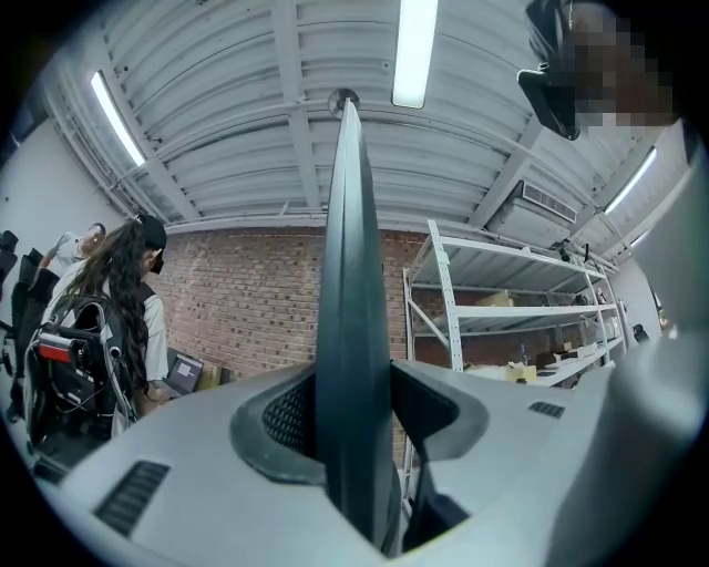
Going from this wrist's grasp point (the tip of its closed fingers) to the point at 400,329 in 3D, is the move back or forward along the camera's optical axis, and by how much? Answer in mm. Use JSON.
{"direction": "forward", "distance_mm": 1196}

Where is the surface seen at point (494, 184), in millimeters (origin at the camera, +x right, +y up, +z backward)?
(1547, 1080, -1375)

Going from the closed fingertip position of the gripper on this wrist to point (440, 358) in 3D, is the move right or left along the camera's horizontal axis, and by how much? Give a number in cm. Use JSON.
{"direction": "right", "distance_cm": 66.8}

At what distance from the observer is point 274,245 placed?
1658 mm

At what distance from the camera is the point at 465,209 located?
1.793 meters

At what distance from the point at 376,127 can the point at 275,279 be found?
164.1 cm

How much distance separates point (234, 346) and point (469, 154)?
2789 mm

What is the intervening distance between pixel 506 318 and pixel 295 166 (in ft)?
7.154

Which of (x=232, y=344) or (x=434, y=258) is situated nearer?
(x=434, y=258)

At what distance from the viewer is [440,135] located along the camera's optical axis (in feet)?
3.627

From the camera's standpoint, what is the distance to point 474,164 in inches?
49.98

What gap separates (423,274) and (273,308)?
1302 mm

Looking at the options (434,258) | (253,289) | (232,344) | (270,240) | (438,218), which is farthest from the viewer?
(438,218)

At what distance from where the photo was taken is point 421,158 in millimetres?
1335

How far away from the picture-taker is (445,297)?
726 mm

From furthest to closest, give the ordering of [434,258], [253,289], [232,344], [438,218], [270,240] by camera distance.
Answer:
[438,218], [270,240], [253,289], [232,344], [434,258]

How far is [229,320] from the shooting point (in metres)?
1.294

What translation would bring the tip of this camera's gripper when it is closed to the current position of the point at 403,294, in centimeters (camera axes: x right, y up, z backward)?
(41.5, -5.6, -130.4)

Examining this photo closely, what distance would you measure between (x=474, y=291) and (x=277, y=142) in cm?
239.1

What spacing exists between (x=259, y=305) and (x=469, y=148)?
8.011 feet

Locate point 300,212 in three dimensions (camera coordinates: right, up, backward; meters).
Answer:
(-0.597, 0.765, -1.713)

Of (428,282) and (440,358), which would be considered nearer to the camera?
(440,358)

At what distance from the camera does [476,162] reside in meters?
1.240

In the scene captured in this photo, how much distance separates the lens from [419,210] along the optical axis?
6.286 ft

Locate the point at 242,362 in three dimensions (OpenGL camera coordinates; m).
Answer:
(-0.934, -0.674, -1.146)

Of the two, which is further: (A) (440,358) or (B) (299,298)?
(B) (299,298)

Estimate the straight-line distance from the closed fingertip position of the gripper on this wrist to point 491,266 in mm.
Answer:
1416
